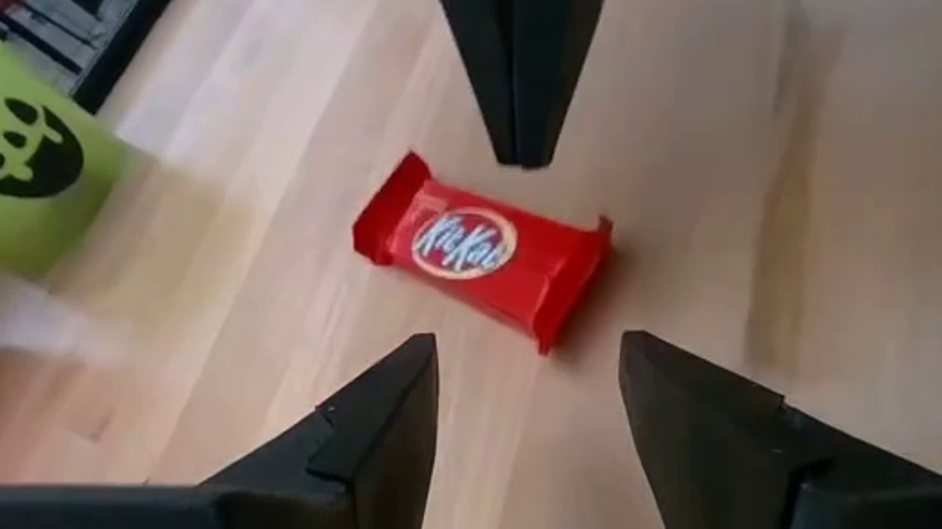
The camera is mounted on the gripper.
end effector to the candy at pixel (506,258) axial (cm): 5.1
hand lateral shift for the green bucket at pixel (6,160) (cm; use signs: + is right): -26.5
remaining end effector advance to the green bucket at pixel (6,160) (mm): 219
